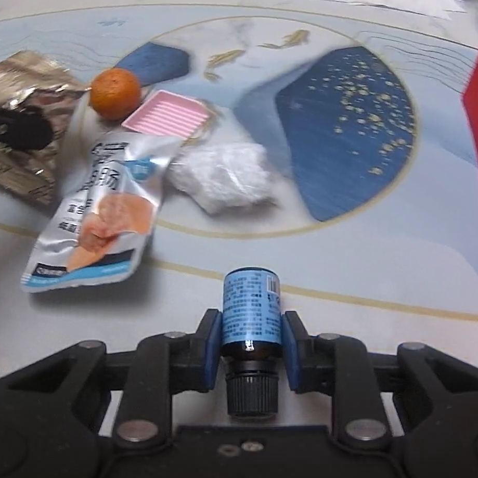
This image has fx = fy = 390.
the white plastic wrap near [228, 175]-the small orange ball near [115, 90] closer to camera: white plastic wrap
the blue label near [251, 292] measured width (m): 0.021
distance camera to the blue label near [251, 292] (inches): 5.7
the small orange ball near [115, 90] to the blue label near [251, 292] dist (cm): 17.6
